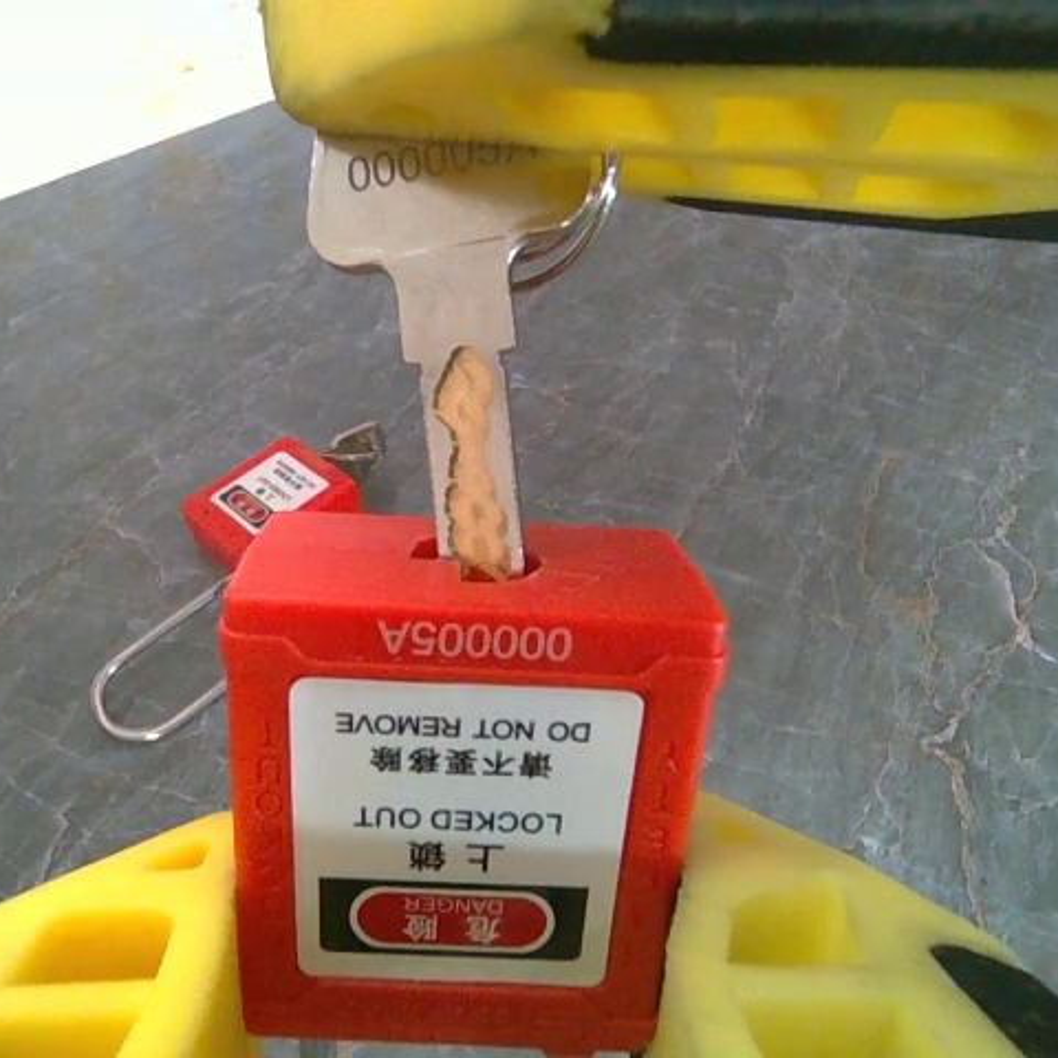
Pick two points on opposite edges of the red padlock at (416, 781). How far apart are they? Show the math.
Actual size ≈ 3.7 cm
Opposite edges: (232, 772), (692, 795)
Apparent size = √((692 - 232)² + (795 - 772)²) = 461 px
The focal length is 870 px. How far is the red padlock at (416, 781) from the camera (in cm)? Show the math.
Distance from the camera = focal length · actual size / apparent size = 870 · 3.7 / 461 = 7.0 cm
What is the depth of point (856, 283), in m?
0.373
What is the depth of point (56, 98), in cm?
51.7
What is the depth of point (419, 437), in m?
0.324
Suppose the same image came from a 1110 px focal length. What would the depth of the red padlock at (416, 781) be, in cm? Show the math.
Distance from the camera = focal length · actual size / apparent size = 1110 · 3.7 / 461 = 8.9 cm
